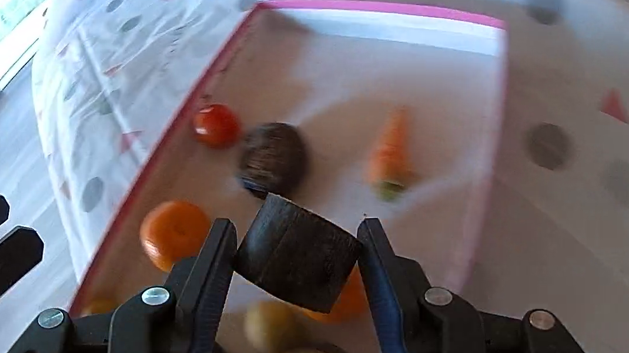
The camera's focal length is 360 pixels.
Is a right pan the correct fix for the pink-rimmed tray @ x=203, y=88 being off-centre?
=> No
Someone sees this photo directly on a screen. Which half, left or right, should they look at to find the tomato @ x=216, y=125?
=> Left
Which statement about distance from the camera is true: the dark brown chunk is nearer or the tomato @ x=216, y=125 is nearer?
=> The dark brown chunk is nearer
To crop the tomato @ x=216, y=125 out of the photo while keeping the dark brown chunk, which edge should you trim from: top or bottom?
=> Top
Which half of the photo should I crop off to keep the tomato @ x=216, y=125, left or right?
=> Right
